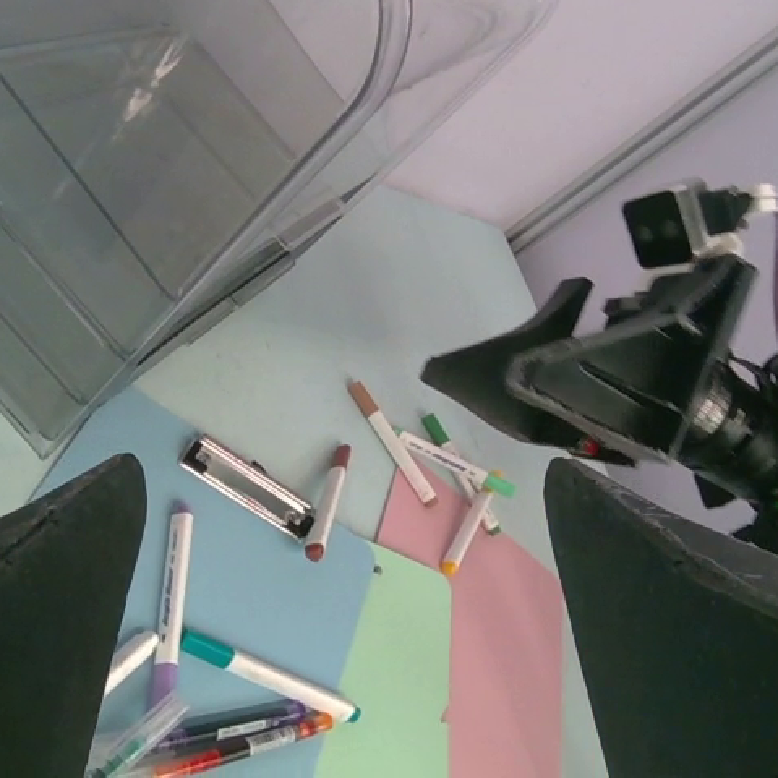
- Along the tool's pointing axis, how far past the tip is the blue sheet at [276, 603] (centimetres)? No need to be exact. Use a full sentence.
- Along the tool axis, the blue sheet at [276, 603] sits beyond the tool tip by 9 centimetres.
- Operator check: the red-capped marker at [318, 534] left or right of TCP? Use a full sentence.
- To line up with the red-capped marker at [318, 534], the gripper must shift left.
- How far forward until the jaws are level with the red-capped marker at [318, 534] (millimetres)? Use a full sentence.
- The remaining forward travel before the fingers are even with the red-capped marker at [318, 534] is 138 millimetres.
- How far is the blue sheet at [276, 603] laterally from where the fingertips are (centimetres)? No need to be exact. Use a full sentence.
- The left/right gap between the gripper fingers and the blue sheet at [276, 603] measures 4 centimetres left.
